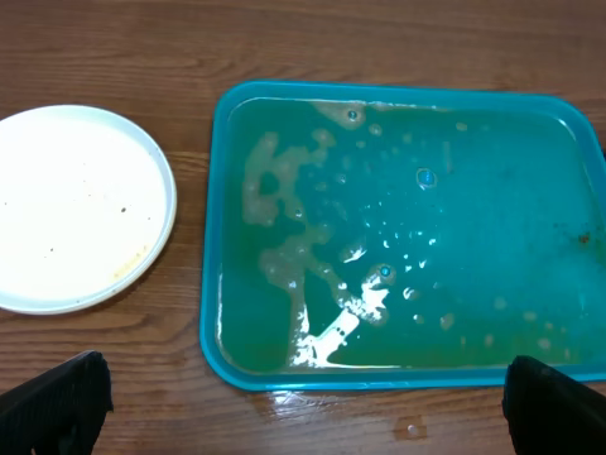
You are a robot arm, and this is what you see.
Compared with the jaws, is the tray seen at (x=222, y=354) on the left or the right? Left for the tray seen at (x=222, y=354).
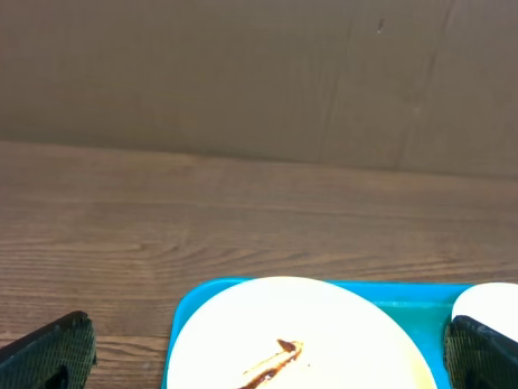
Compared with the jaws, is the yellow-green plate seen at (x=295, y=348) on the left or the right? Right for the yellow-green plate seen at (x=295, y=348).
